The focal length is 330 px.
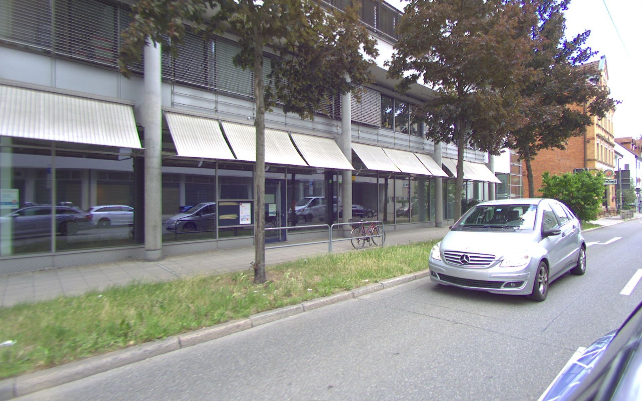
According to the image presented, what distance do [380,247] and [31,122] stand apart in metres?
8.60

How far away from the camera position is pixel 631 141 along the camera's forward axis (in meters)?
57.4

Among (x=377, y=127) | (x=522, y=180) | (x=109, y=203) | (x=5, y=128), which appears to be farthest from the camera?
(x=522, y=180)

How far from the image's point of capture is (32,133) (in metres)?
6.68

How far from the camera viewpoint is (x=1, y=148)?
775 cm

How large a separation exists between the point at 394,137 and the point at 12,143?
14411 millimetres

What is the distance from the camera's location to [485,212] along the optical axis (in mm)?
7320

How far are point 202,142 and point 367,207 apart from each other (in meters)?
15.0

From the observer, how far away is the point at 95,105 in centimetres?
818

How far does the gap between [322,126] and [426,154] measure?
24.2ft

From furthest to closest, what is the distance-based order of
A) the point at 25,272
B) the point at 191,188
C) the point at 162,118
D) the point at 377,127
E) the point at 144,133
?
1. the point at 377,127
2. the point at 191,188
3. the point at 162,118
4. the point at 144,133
5. the point at 25,272

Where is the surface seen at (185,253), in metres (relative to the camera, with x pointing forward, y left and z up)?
(9.68, 3.83, -1.59)

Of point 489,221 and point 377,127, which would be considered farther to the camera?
point 377,127

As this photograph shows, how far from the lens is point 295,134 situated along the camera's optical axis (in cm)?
1231

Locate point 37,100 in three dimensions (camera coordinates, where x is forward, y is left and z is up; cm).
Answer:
(739, 621, 207)

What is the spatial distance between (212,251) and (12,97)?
5.71m

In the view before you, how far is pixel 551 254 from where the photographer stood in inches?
210

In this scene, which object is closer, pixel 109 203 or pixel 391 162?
pixel 109 203

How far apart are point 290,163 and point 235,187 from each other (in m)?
5.81

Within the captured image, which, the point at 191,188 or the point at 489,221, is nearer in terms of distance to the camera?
the point at 489,221

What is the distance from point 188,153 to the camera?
8685 mm

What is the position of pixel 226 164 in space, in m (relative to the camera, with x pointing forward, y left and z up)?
(12.14, 3.29, 1.11)

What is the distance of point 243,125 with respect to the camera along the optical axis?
35.9 feet
